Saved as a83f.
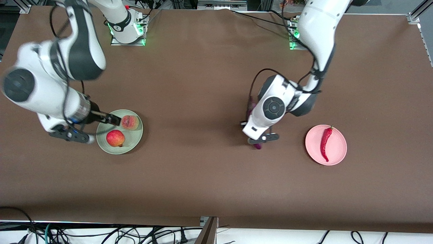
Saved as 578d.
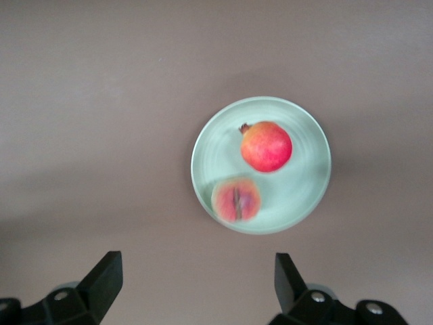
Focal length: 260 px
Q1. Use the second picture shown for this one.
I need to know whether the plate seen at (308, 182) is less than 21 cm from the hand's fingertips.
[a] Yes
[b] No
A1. [b]

